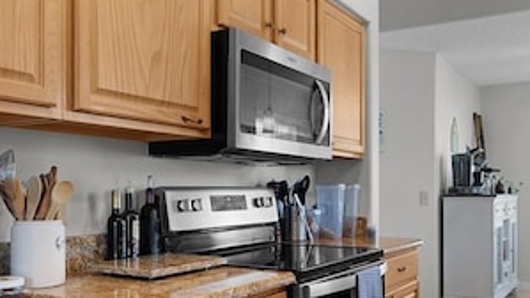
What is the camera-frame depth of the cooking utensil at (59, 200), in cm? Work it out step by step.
Opposite edges: (67, 180), (50, 220)
True size parallel to the image plane ~ 12.9 cm
Size in pixels = sqrt((67 - 50)**2 + (220 - 180)**2) = 43 px
Focal length ~ 590 px
Distance from the camera = focal length * true size / size in pixels = 590 * 12.9 / 43 = 177.0 cm
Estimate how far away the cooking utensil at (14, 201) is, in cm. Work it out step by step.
Opposite edges: (13, 177), (22, 220)
True size parallel to the image plane ~ 12.4 cm
Size in pixels = sqrt((22 - 13)**2 + (220 - 177)**2) = 44 px
Distance from the camera = focal length * true size / size in pixels = 590 * 12.4 / 44 = 166.3 cm
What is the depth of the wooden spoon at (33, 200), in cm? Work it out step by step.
Opposite edges: (33, 175), (32, 220)
True size parallel to the image plane ~ 12.9 cm
Size in pixels = sqrt((33 - 32)**2 + (220 - 175)**2) = 45 px
Distance from the camera = focal length * true size / size in pixels = 590 * 12.9 / 45 = 169.1 cm
